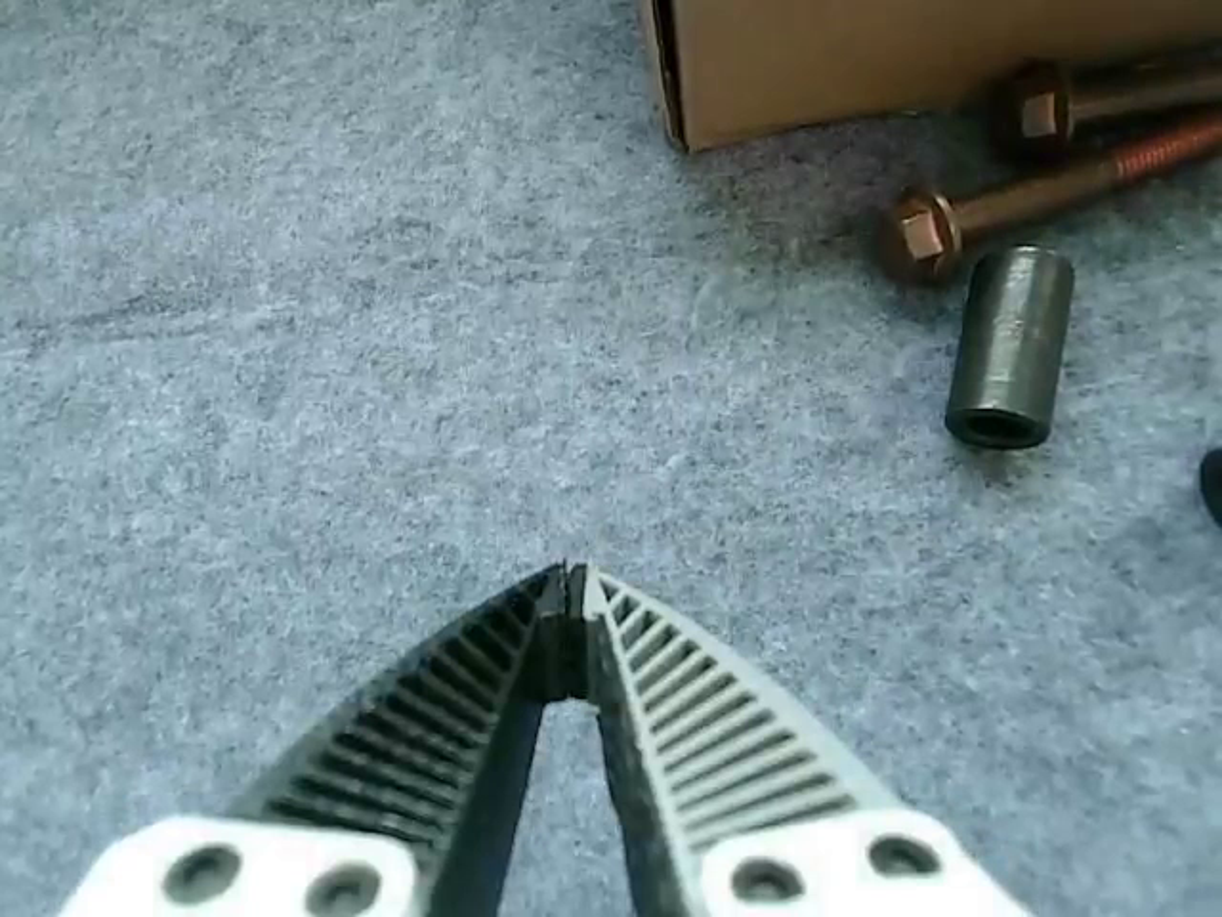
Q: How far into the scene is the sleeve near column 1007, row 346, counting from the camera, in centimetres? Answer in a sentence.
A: The sleeve near column 1007, row 346 lies at roughly 15 cm from the camera.
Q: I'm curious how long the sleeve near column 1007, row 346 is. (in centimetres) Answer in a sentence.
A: The longest visible dimension of the sleeve near column 1007, row 346 is 4 cm.
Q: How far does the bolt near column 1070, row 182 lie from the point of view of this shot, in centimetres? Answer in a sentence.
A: Seen from the camera, the bolt near column 1070, row 182 lies at a depth of 16 cm.
